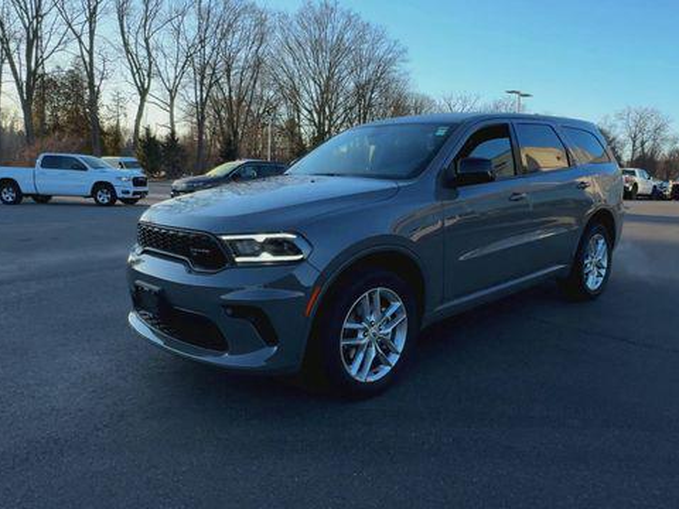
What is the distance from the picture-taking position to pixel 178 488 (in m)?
2.68

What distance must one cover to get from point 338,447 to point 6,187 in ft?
69.5

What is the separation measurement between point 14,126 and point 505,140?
61110 mm

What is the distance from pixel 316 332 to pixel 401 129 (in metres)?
2.20

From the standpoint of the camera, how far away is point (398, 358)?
147 inches

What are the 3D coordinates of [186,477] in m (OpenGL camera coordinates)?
(-0.74, -1.08, -2.78)

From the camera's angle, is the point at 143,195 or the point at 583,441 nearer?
the point at 583,441

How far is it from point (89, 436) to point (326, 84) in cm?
5087

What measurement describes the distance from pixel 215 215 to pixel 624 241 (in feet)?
34.6

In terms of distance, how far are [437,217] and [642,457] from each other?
1905mm

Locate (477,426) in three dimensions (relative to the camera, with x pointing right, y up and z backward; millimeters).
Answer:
(800, -995, -3211)

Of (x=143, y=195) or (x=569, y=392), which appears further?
(x=143, y=195)

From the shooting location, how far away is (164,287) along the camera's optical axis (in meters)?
3.40

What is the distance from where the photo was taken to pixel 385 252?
3.55 m

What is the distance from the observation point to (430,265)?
3860 millimetres

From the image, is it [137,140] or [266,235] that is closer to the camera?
[266,235]

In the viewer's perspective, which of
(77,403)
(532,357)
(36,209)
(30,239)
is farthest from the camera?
(36,209)

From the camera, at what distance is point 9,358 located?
14.4 ft

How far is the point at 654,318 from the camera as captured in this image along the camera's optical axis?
17.8 feet

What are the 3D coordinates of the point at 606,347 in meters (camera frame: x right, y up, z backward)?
(2.22, -0.77, -4.56)

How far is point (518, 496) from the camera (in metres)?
2.54

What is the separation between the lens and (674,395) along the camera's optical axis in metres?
3.61

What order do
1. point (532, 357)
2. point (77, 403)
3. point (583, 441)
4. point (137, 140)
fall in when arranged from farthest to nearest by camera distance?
1. point (137, 140)
2. point (532, 357)
3. point (77, 403)
4. point (583, 441)
